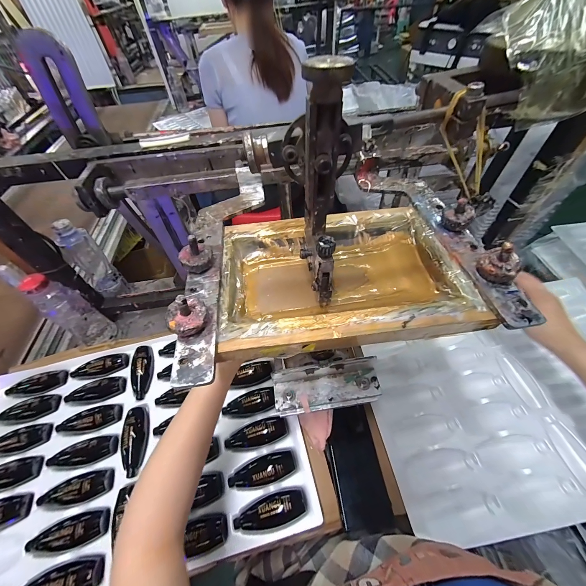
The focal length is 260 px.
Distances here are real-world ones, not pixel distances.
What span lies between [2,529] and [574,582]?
3.682 feet

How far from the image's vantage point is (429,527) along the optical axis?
1.133 feet

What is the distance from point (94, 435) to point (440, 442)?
22.86 inches

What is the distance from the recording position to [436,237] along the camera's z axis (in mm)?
274

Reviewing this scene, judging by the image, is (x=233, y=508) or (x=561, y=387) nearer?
(x=233, y=508)

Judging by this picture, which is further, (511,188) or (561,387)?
(511,188)

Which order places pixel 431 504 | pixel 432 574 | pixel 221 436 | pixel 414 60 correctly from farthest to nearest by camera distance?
pixel 414 60 → pixel 221 436 → pixel 431 504 → pixel 432 574

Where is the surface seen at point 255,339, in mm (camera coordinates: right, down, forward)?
(-31, 38, 211)

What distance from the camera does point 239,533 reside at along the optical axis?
365 mm

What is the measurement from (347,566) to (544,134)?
71.7cm

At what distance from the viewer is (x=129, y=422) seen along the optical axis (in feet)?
1.44

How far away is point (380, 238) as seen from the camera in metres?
0.30

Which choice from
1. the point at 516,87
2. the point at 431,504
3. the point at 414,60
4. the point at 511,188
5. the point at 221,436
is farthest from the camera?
the point at 414,60

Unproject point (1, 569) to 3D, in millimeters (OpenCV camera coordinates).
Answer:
(-402, 380, 354)

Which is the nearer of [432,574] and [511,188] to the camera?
[432,574]

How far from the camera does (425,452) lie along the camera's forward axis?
0.40m

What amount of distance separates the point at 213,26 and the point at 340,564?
189.0 cm

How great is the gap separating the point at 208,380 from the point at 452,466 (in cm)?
41.8

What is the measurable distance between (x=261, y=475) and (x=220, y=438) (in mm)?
95

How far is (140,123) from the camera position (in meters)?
1.64

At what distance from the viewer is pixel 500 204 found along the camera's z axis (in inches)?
21.51

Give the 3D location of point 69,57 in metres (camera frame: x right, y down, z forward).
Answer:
(-0.279, -0.293, 0.321)

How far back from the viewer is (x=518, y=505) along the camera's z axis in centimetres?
36.0
